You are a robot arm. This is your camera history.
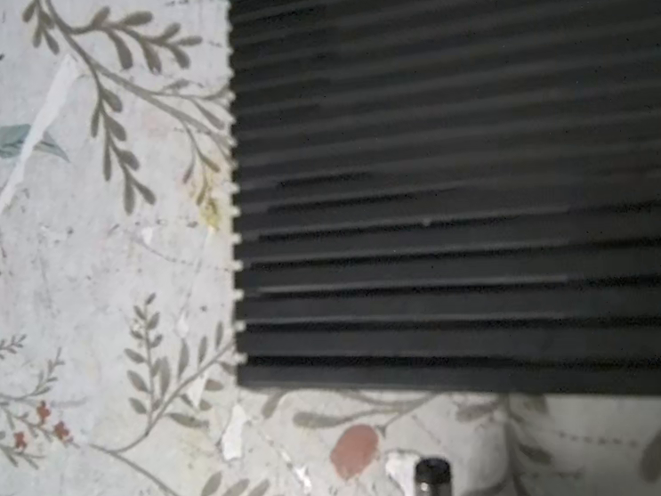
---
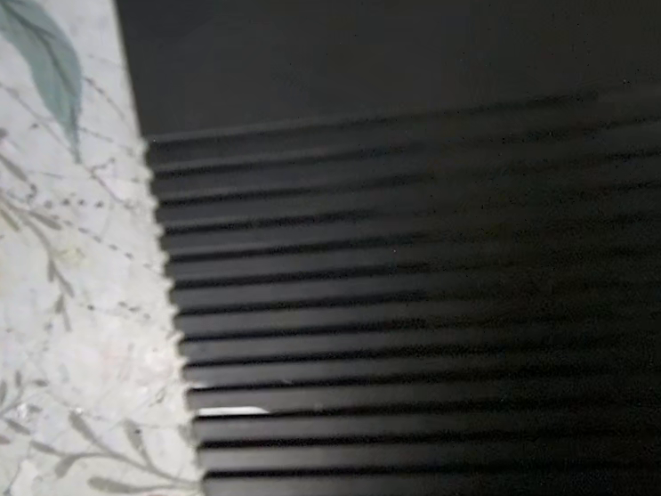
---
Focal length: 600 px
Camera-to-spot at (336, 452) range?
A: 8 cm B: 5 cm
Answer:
A
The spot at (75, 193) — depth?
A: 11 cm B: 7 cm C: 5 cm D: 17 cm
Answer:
A
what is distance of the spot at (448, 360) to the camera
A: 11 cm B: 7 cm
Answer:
B
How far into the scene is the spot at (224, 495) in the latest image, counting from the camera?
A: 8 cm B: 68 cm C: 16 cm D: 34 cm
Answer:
A
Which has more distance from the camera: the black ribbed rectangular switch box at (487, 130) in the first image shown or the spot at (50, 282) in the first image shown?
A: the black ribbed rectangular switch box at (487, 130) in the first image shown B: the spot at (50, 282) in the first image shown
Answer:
B
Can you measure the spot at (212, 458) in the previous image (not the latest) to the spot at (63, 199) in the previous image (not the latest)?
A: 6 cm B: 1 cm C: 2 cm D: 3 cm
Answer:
A
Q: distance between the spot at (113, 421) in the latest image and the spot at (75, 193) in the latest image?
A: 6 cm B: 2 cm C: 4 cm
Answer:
C
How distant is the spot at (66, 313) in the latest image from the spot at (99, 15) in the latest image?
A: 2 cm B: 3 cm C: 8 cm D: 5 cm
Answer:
D
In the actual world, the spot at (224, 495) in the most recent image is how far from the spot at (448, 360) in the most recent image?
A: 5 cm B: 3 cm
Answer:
B
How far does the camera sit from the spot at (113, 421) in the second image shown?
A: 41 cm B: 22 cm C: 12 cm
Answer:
C
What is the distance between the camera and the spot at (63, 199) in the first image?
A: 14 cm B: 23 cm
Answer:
A
